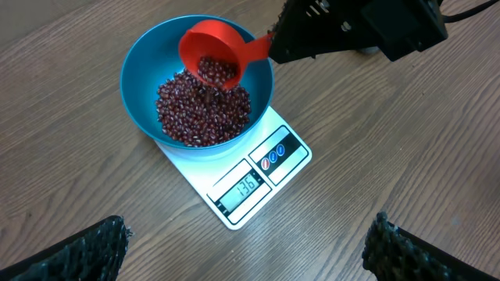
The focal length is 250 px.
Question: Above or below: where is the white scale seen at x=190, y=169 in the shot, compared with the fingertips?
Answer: above

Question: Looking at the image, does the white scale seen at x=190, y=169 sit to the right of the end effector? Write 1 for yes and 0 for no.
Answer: 0

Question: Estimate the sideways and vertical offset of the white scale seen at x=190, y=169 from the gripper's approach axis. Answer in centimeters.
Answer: left by 7.7, then down by 10.3

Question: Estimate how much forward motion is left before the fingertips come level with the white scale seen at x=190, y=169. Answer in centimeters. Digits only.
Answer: 20.3

